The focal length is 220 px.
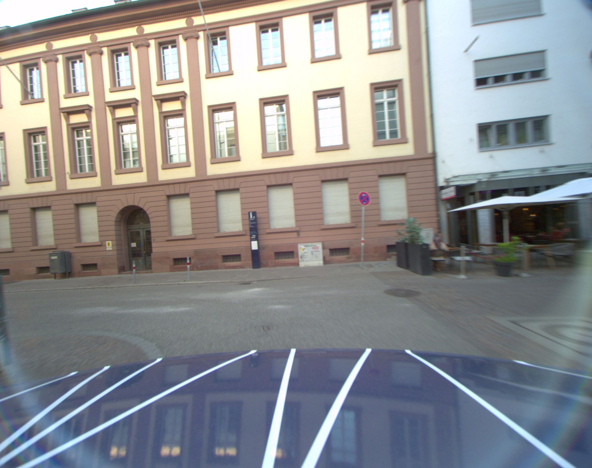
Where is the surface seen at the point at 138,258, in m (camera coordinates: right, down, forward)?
(-9.68, 1.54, 13.55)

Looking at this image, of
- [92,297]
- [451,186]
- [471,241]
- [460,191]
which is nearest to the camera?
[92,297]

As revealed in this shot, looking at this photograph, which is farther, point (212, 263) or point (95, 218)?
point (95, 218)

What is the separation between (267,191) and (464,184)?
914 cm

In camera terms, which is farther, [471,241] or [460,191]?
[471,241]

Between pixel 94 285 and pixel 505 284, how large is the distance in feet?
51.6

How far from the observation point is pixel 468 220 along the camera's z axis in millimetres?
10645

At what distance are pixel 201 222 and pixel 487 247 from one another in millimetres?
13713

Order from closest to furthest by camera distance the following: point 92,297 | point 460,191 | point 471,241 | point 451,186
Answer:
point 92,297
point 451,186
point 460,191
point 471,241

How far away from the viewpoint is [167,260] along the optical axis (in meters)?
11.5

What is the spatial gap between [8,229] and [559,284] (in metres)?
24.6

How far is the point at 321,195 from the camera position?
1103 cm

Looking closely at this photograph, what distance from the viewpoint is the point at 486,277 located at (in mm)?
7053

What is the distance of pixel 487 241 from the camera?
10215 millimetres

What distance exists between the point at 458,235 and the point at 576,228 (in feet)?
13.9

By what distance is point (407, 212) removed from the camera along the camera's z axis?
10.7 m

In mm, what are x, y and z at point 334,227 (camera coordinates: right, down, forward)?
(1881, -324, 11040)

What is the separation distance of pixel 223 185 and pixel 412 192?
9.13m

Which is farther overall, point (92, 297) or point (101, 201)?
point (101, 201)

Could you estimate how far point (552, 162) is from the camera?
9945mm

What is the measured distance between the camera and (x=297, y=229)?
431 inches

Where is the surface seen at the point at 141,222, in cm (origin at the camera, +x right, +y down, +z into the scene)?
(-982, -74, 1410)

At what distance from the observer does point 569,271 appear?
6926 millimetres
